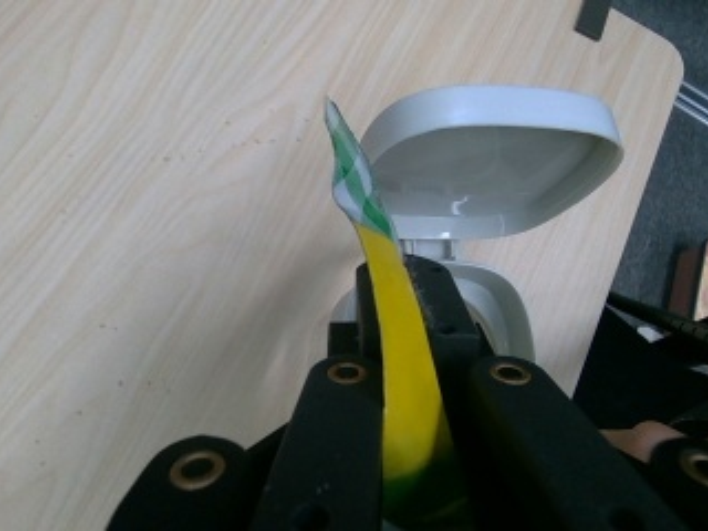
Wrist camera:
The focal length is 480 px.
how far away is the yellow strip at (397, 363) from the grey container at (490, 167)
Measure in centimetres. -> Approximately 9.6 centimetres.
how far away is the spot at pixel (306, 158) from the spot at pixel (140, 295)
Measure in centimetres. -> Approximately 12.6 centimetres.
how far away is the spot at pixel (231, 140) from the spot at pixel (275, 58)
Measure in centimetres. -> Approximately 6.6 centimetres.
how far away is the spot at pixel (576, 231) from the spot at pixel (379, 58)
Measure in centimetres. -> Approximately 17.6 centimetres.
